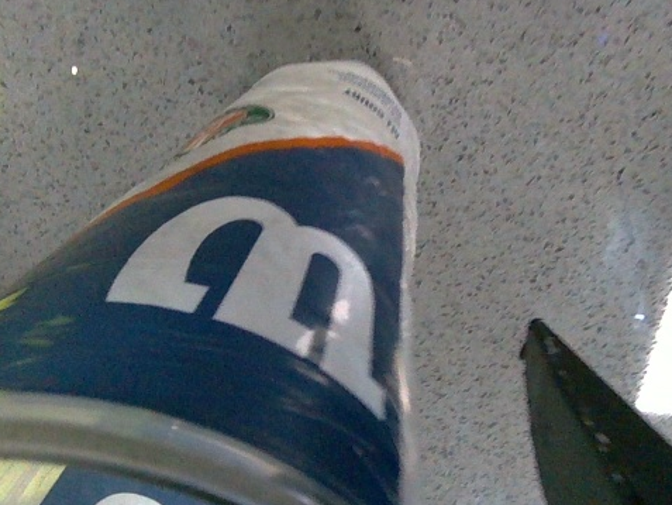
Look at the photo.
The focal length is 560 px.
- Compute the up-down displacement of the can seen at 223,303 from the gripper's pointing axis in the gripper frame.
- up 1 inch
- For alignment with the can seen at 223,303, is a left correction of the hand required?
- yes
